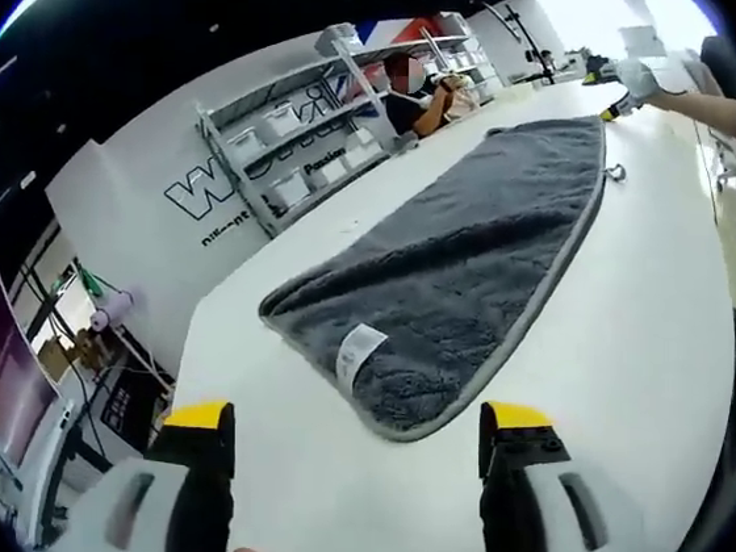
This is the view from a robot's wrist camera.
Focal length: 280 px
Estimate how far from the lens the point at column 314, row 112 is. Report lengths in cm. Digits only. 304.6
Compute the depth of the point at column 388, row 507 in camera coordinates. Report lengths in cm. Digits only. 11.4
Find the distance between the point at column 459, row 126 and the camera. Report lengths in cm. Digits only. 113.5
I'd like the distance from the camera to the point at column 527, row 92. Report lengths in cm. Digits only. 112.0
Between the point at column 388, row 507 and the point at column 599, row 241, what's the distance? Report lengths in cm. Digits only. 25.7
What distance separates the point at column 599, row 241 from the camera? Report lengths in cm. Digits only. 17.8
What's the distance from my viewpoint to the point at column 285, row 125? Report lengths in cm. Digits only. 209.3
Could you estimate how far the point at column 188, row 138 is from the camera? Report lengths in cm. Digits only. 223.0
